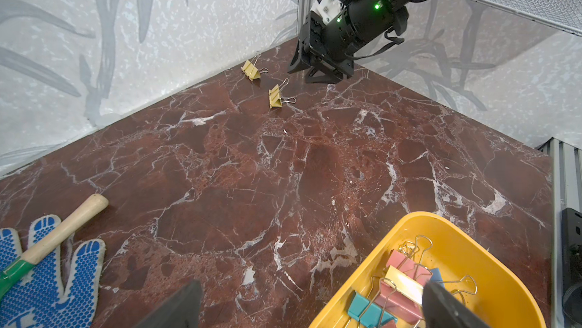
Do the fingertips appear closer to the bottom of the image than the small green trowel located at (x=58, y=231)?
yes
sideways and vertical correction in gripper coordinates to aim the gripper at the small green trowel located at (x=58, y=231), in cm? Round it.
left by 30 cm, then down by 10 cm
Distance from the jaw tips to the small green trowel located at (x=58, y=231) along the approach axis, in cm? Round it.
approx. 15 cm
